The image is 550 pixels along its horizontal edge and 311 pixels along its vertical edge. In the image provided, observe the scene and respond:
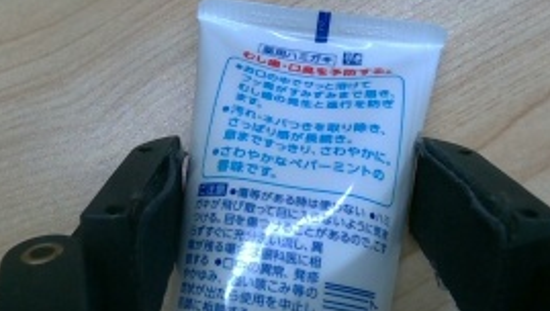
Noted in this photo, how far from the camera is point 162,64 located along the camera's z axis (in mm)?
121

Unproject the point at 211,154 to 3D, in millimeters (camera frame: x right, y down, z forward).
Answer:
(-12, 0, 81)

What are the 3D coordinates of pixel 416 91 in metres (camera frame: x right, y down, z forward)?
(0.029, -0.013, 0.092)

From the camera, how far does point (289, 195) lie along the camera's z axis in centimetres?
8.6

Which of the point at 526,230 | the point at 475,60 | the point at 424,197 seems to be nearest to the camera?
the point at 526,230

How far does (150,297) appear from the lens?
2.84 inches

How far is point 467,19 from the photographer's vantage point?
11.8 cm

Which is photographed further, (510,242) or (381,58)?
(381,58)

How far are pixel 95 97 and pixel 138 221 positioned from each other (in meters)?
0.066

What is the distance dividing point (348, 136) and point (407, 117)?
0.046 feet

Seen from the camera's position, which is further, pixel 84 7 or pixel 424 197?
pixel 84 7

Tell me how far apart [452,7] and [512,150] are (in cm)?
4.0

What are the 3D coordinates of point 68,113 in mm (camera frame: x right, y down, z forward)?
(-57, -12, 120)

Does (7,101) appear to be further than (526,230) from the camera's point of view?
Yes

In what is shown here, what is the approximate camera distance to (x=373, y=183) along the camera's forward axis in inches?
3.53

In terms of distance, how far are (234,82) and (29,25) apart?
78mm

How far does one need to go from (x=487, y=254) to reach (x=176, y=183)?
5.5 cm

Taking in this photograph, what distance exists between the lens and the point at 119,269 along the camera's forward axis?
0.067 meters

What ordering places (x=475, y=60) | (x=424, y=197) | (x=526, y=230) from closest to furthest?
(x=526, y=230)
(x=424, y=197)
(x=475, y=60)

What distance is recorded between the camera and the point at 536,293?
6.9cm

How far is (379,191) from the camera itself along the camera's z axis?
0.090m

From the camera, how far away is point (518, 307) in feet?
0.230

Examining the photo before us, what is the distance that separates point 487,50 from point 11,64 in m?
0.131
